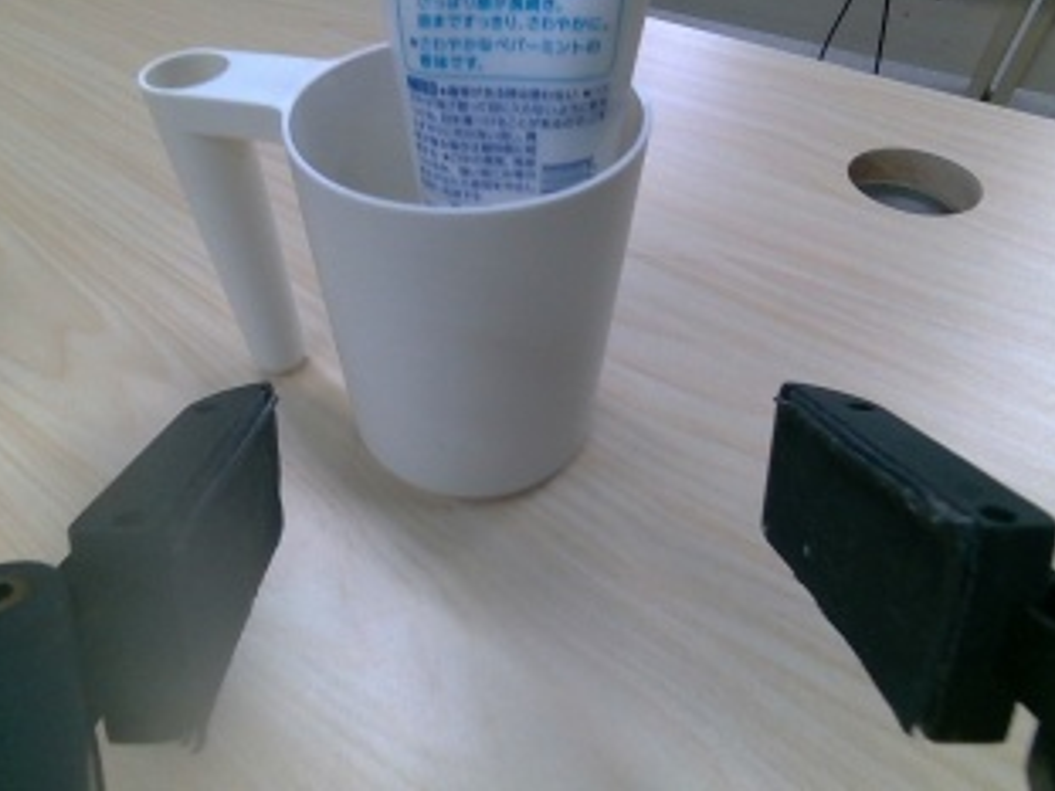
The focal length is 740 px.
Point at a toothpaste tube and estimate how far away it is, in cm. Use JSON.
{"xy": [513, 79], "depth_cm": 13.5}
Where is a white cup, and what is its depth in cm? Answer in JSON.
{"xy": [463, 297], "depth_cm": 14.4}
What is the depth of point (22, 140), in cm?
35.5
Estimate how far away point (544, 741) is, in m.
0.16
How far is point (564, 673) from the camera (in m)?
0.17
